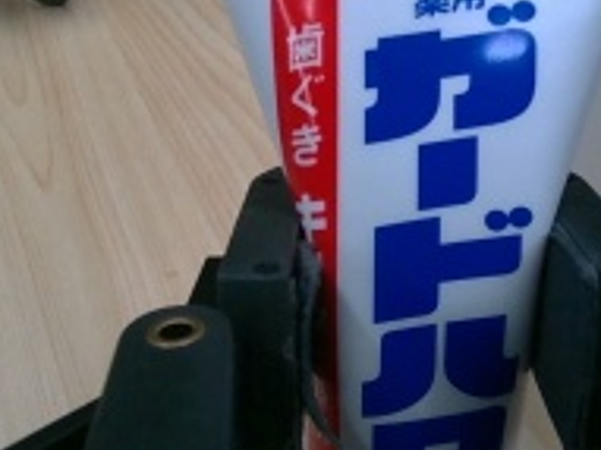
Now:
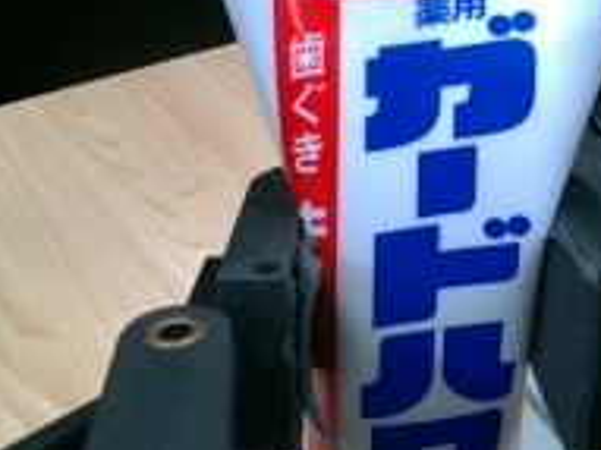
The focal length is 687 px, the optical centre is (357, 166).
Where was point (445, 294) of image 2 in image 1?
moved
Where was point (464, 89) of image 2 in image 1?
moved
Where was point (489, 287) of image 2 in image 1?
moved
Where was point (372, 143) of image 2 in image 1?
moved
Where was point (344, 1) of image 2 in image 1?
moved
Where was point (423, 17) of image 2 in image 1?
moved
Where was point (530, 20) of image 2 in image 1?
moved
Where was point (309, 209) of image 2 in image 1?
moved
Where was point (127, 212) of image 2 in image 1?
out of view
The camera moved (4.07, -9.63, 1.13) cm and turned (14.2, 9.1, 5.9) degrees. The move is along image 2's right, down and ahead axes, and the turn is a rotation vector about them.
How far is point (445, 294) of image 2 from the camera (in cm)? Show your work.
In image 1: it moved, so can't triangulate
Depth ≈ 8.4 cm
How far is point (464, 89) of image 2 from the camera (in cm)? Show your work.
In image 1: it moved, so can't triangulate
Depth ≈ 7.5 cm
